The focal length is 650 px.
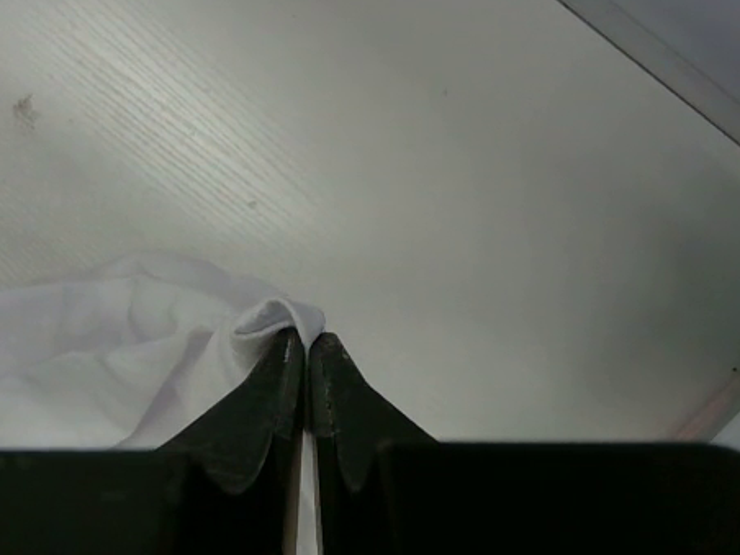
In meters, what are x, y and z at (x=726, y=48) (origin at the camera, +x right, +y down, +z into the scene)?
(0.207, -0.134, 0.392)

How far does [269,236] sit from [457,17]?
6.84 inches

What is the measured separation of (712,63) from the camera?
1.322 ft

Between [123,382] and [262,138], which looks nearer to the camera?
[123,382]

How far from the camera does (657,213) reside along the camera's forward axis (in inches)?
15.48

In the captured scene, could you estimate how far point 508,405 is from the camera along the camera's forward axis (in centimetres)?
36.9

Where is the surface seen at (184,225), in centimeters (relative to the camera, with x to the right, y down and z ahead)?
(-10.4, -2.9, 35.1)

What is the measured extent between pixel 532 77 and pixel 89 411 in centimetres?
31.4

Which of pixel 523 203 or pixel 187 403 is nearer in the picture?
pixel 187 403

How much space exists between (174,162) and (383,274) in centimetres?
13.3

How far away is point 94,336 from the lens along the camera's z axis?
0.33m

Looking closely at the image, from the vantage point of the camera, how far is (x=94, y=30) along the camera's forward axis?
0.35 m

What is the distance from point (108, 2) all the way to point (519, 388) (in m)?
0.32

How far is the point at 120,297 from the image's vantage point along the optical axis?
0.33 metres

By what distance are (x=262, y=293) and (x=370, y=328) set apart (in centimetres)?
6.3

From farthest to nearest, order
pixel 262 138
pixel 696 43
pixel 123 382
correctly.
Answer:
pixel 696 43, pixel 262 138, pixel 123 382

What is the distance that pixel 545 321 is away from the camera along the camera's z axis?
0.38m

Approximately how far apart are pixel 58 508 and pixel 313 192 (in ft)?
1.11

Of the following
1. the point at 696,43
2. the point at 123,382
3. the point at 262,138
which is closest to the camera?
the point at 123,382

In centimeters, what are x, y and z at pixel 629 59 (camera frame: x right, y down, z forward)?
(15.6, -13.2, 40.1)

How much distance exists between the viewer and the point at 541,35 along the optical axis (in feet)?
1.29

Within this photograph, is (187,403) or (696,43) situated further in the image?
(696,43)

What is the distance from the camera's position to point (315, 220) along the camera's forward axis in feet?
1.19
